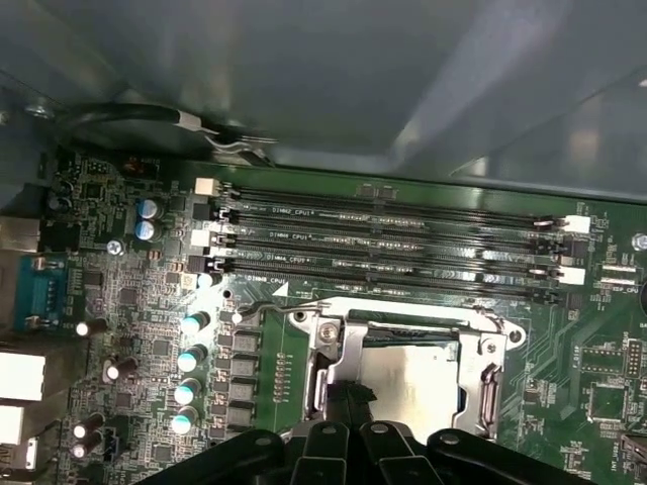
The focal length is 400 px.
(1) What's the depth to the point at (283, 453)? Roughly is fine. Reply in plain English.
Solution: The point at (283, 453) has a depth from the camera of 11cm.
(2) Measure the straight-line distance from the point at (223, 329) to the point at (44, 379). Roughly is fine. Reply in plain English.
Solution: The point at (44, 379) lies at a distance from the point at (223, 329) of about 7cm.
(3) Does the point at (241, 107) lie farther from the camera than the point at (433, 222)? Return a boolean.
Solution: False
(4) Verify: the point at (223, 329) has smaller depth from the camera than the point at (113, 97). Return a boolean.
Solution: False
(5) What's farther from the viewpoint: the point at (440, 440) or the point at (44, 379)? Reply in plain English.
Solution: Looking at the point at (440, 440) and the point at (44, 379), the one further back is the point at (44, 379).
